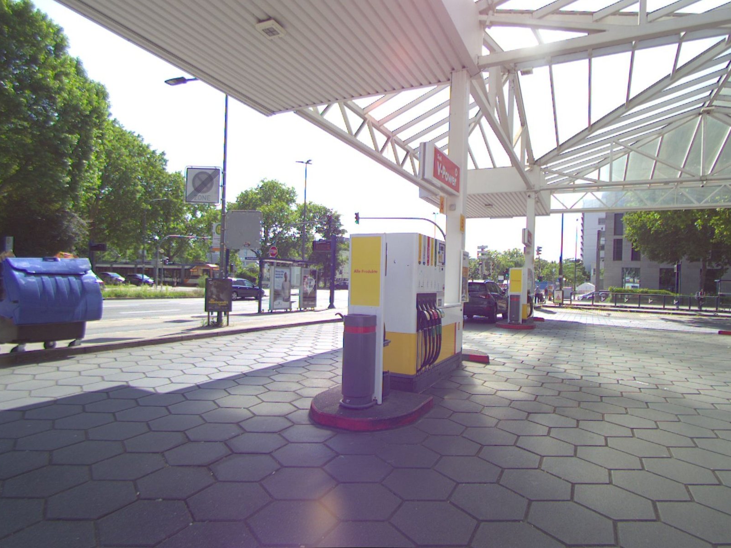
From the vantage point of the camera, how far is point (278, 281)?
2019cm

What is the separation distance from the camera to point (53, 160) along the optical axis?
1379 inches

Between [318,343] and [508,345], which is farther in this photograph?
[508,345]

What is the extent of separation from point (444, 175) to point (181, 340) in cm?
622

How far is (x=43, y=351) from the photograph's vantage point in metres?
7.07

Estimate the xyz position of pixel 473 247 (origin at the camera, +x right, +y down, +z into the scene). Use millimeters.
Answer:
(8005, -1859, 33314)

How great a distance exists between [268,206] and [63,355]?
6951 centimetres

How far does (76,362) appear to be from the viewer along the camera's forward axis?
7.06m

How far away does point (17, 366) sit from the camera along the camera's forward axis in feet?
21.5

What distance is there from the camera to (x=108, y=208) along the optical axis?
172ft

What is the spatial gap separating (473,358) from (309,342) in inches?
139

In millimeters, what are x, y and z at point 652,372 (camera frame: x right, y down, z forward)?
(4803, 1585, 7518)

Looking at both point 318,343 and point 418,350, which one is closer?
point 418,350

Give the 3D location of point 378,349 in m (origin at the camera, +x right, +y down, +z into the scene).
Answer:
(0.14, 0.77, 4.80)

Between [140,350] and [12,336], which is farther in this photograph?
[140,350]

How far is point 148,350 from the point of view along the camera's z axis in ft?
26.4

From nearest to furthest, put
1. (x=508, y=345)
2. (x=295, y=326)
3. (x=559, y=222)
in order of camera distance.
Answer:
(x=508, y=345)
(x=295, y=326)
(x=559, y=222)

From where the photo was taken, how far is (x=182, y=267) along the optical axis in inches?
2657

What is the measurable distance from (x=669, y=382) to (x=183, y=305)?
21645 millimetres

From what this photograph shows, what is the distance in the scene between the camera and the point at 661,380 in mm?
6906

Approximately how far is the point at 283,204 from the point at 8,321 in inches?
2805

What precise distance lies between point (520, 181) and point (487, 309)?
522cm

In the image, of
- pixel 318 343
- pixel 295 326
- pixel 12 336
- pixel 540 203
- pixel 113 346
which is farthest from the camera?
pixel 540 203
